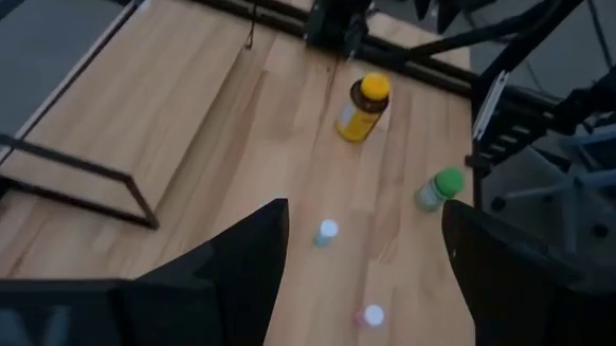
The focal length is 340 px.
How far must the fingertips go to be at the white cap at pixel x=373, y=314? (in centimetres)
roughly 40.2 centimetres
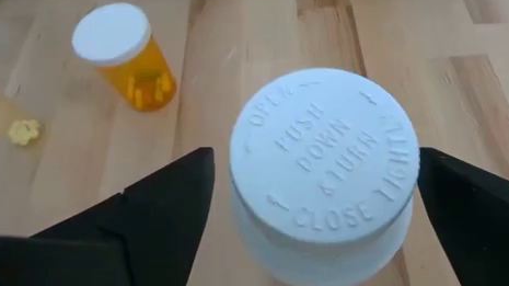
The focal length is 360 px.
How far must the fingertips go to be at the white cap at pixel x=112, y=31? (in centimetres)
roughly 16.1 centimetres
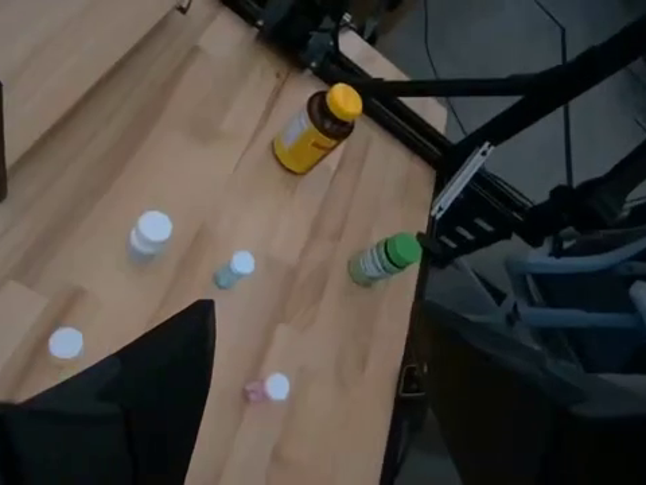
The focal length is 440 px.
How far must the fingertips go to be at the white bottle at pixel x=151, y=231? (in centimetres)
roughly 34.4 centimetres
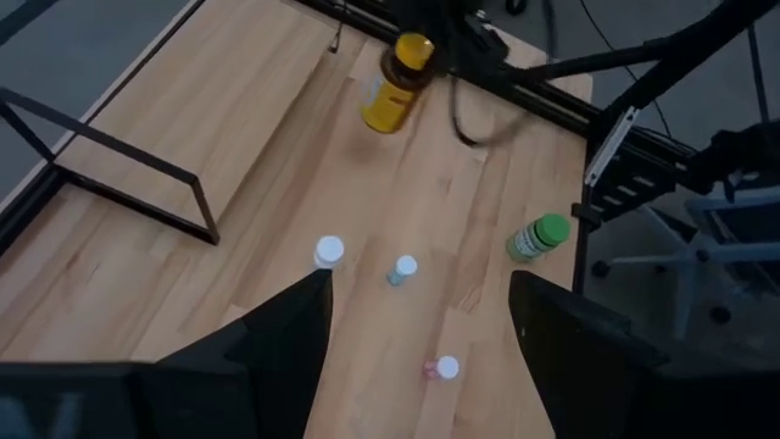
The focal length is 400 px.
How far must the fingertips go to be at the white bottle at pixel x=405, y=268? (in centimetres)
roughly 39.8 centimetres
